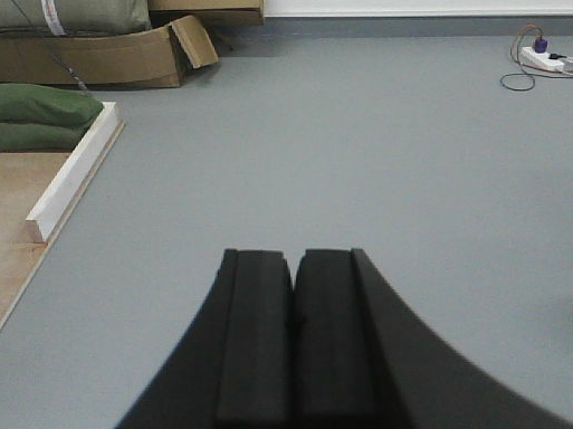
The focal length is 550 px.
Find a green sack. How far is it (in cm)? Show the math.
Position in the image: (9, 102)
Edge pixels: (21, 121), (22, 84)
Size in the image = √((22 - 21)² + (121 - 84)²) = 37 px
Real size ≈ 12.4 cm
Distance = focal length × real size / size in the image = 550 × 12.4 / 37 = 184.3 cm
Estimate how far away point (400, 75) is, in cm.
235.7
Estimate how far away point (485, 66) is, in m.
2.406
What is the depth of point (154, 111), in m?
2.126
